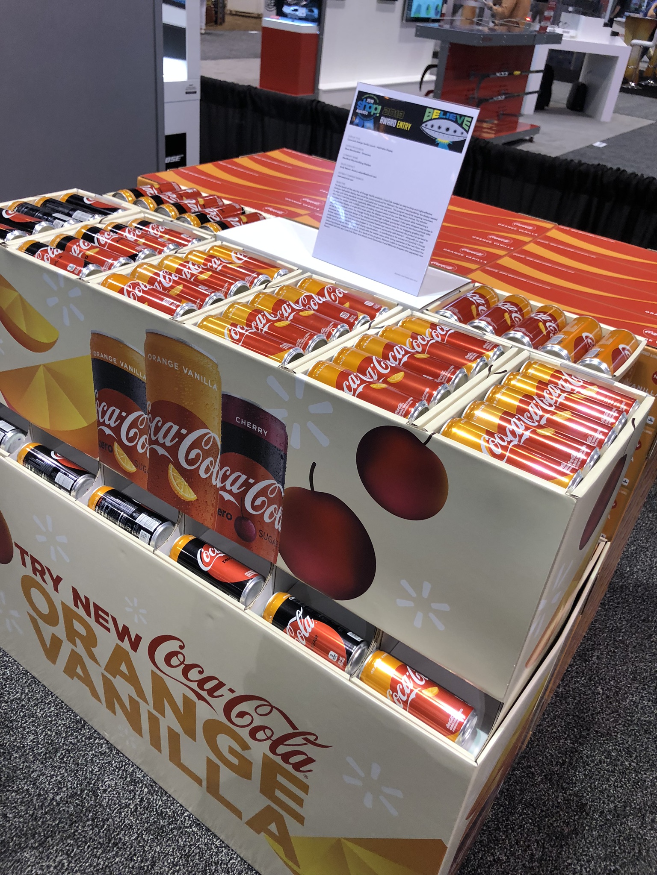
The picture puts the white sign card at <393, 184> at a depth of 1.39 m.
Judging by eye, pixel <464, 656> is 1.18 m from the camera.
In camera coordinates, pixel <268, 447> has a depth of 1.25 m.
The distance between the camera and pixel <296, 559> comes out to 1.29 m.
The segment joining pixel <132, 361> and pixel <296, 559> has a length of 0.37 m.
